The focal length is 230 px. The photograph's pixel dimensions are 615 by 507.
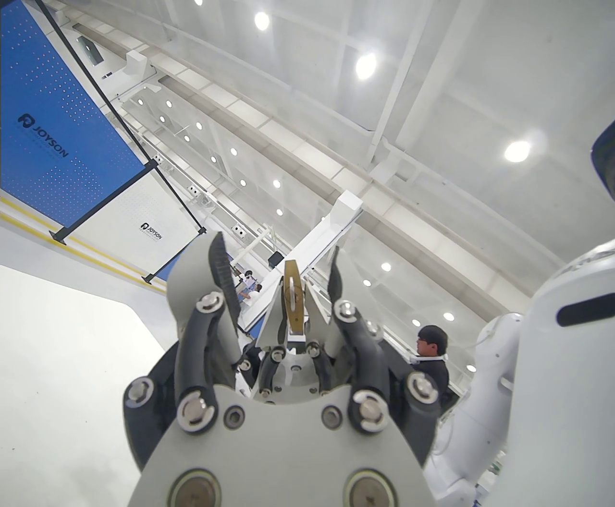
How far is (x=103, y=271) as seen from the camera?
7.451 feet

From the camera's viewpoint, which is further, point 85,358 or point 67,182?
point 67,182

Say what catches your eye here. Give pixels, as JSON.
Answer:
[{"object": "ceiling", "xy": [431, 95]}]

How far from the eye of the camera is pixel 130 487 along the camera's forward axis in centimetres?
25.3

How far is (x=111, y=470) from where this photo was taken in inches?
9.86

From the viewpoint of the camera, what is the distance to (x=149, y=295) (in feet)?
9.427

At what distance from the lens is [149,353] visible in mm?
555

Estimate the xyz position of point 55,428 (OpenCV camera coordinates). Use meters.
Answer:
(-0.274, 0.200, 0.234)

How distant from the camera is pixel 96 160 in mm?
1825

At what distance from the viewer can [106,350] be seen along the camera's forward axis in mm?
429

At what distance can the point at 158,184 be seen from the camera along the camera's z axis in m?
2.441

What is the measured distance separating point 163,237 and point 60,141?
1585 mm

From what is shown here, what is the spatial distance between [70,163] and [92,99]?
0.532 metres

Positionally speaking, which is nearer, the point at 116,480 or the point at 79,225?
the point at 116,480

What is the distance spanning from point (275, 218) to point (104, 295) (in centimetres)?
697.7

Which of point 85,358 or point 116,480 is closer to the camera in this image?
point 116,480

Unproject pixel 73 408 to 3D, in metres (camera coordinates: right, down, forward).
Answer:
(-0.289, 0.202, 0.276)

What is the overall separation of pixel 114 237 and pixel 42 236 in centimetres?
73.4
